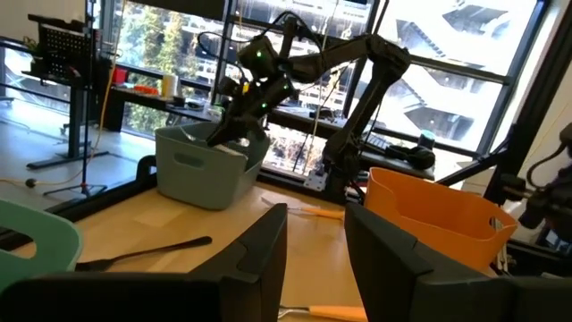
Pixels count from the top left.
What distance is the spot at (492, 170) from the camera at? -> The depth is 26.6 inches.
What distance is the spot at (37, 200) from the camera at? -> The depth is 77.7 inches.
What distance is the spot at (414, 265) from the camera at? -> The depth is 2.4 inches.
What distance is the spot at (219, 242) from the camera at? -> The depth is 17.8 inches.
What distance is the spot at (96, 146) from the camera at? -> The depth is 116.0 inches.
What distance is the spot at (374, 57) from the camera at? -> The depth is 26.5 inches.
